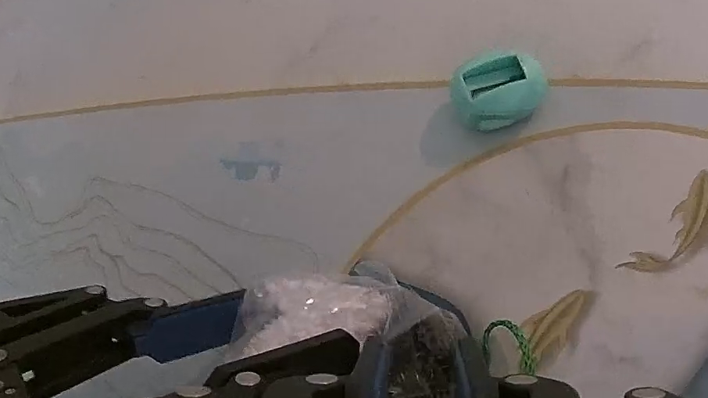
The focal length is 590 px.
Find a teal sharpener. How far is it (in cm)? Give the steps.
Position in the image: (496, 91)
Edges: (455, 106), (543, 71)
Apparent size = √((543 - 455)² + (106 - 71)²) = 95 px
Real size ≈ 3.8 cm
Distance from the camera = focal length · real size / apparent size = 590 · 3.8 / 95 = 23.6 cm
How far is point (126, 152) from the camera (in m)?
0.297
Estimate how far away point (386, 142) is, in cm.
25.1
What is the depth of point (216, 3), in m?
0.324
